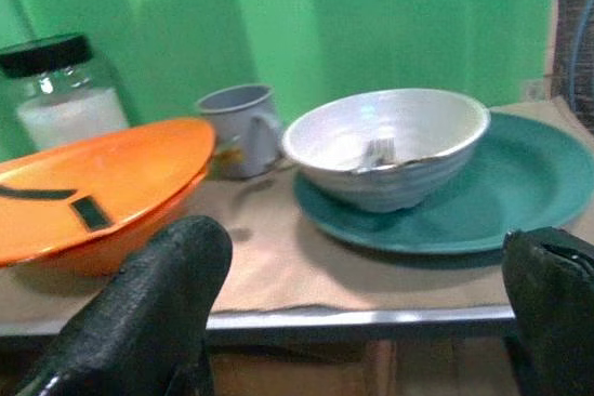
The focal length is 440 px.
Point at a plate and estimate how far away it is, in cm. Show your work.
Position in the image: (529, 176)
Opposite edges: (329, 233), (589, 152)
Apparent size = sqrt((589 - 329)**2 + (233 - 152)**2) = 272 px
Physical size ~ 20.0 cm
Depth = focal length * physical size / apparent size = 440 * 20.0 / 272 = 32.4 cm
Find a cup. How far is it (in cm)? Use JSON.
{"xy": [241, 111], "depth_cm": 41.1}
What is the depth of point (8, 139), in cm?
50.3
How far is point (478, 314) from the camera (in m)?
0.254
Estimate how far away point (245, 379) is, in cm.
53.1
